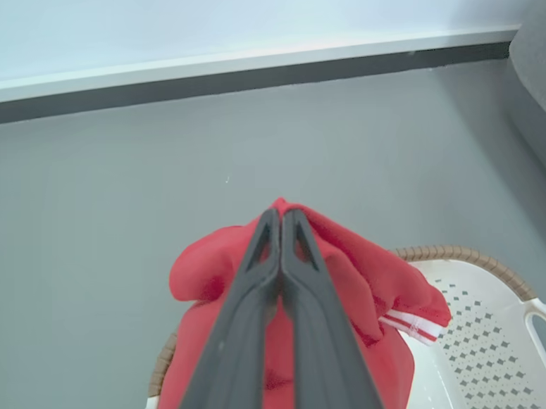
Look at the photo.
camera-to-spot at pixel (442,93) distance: 22.2 inches
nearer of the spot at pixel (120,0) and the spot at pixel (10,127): the spot at pixel (120,0)
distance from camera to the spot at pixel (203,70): 19.4 inches
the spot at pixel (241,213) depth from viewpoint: 17.8 inches
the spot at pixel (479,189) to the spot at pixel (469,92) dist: 7.6 inches
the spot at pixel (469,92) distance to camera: 22.3 inches
